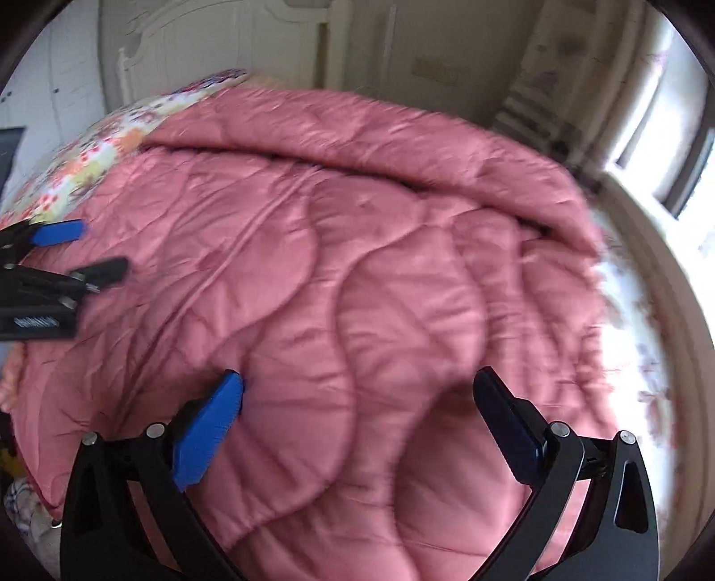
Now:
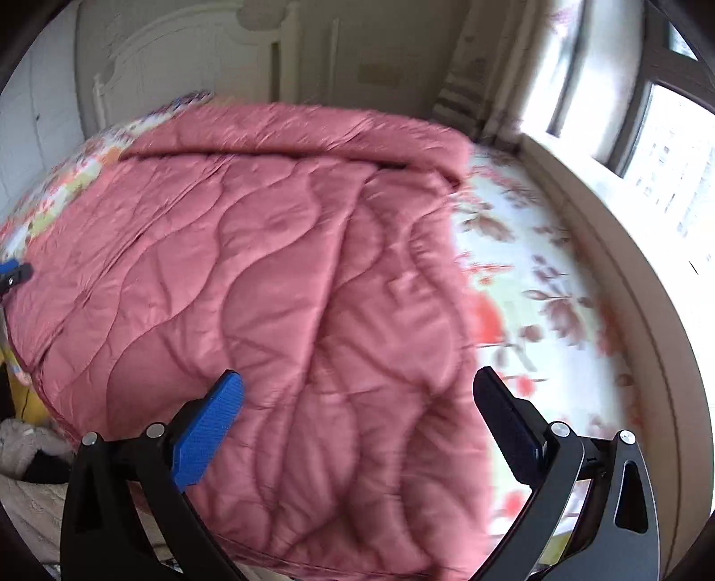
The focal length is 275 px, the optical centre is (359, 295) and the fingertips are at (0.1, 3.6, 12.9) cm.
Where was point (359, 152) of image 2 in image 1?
[498, 199]
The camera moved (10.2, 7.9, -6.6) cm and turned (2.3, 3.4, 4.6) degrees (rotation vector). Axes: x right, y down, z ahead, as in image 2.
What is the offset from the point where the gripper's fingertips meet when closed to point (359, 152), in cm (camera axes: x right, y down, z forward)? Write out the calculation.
Same point in image 1: (498, 199)
Lens distortion: too large to triangulate
Estimated depth ≈ 28.5 cm
Right of the camera ≈ 0.0 cm
Down from the camera ≈ -16.3 cm
From the fingertips = (right, down, depth) - fingertips = (0.0, -16.3, 28.5) - (0.1, 3.6, 12.9) = (-0.1, -19.9, 15.6) cm
Between the fingers? no
